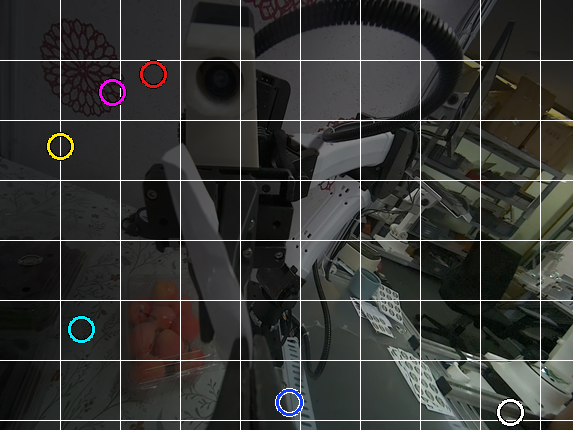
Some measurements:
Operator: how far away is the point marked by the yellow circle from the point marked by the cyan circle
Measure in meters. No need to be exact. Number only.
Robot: 0.55
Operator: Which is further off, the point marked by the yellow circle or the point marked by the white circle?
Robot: point marked by the white circle
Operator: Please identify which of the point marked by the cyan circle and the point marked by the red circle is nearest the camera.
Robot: point marked by the cyan circle
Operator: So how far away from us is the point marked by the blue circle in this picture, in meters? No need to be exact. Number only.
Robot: 0.06
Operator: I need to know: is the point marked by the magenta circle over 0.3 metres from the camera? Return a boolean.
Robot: true
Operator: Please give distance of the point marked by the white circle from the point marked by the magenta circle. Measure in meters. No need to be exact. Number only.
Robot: 1.28
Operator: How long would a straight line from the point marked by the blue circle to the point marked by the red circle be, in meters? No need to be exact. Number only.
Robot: 0.73
